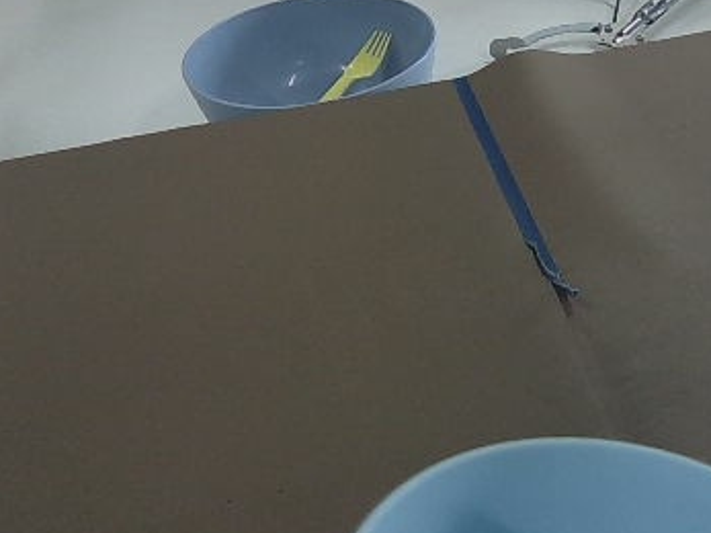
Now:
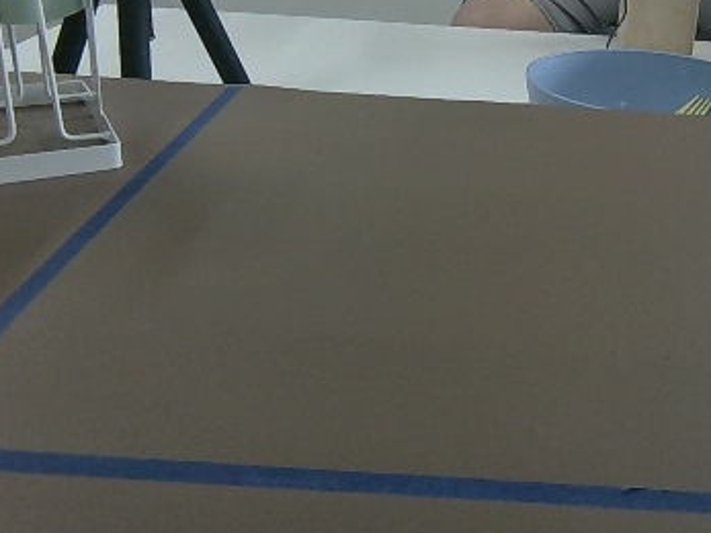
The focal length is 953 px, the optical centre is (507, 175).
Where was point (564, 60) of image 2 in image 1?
[225, 34]
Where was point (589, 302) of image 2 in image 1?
[214, 430]
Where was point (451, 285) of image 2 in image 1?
[77, 449]
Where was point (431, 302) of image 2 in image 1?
[54, 482]
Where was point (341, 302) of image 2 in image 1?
out of view
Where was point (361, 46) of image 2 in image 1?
[39, 5]
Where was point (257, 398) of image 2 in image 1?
out of view
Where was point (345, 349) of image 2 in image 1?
out of view
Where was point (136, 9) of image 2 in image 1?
out of view
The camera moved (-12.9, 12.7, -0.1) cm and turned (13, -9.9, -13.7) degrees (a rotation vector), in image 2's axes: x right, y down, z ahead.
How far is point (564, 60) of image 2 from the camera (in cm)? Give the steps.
In image 1: (225, 34)
Lens distortion: small
Without the rotation = (225, 34) rotated by (-13, 9.9, 13.7) degrees = (413, 210)
Disparity in x = 413 - 564 = -151 px
Pixels from centre = 413 - 507 = -94 px
Depth = (focal length * move right - pixels from centre * move ahead) / disparity = (953 * (-12.9) - (-94) * (-0.1)) / (-151) = (-12293.7 - 9.4) / (-151) = -12303.1 / (-151) = 81.5 cm
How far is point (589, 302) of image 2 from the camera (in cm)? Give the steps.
In image 1: (214, 430)
Lens distortion: small
Without the rotation = (214, 430) rotated by (-13, 9.9, 13.7) degrees = (290, 599)
Disparity in x = 290 - 589 = -299 px
Pixels from centre = 290 - 507 = -217 px
Depth = (focal length * move right - pixels from centre * move ahead) / disparity = (953 * (-12.9) - (-217) * (-0.1)) / (-299) = (-12293.7 - 21.7) / (-299) = -12315.4 / (-299) = 41.2 cm
